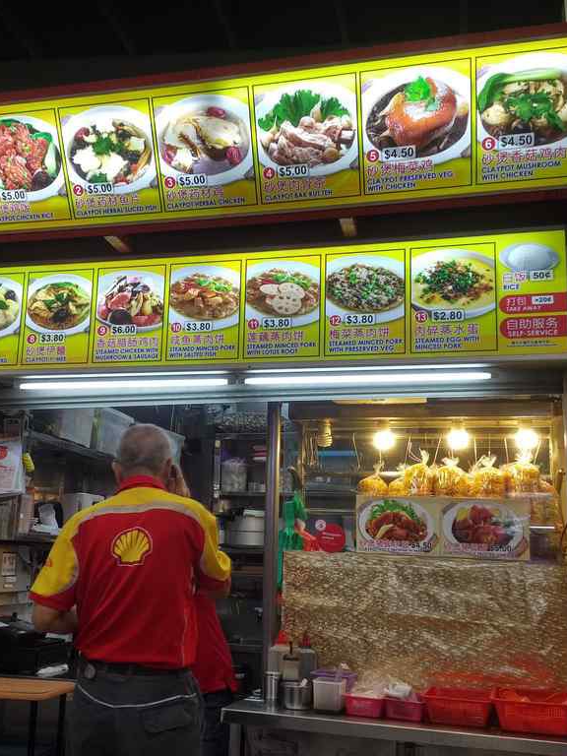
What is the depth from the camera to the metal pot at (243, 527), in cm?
544.9
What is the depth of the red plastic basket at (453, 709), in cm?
405.1
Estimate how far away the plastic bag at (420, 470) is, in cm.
478.9
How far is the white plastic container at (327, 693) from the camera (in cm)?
422.7
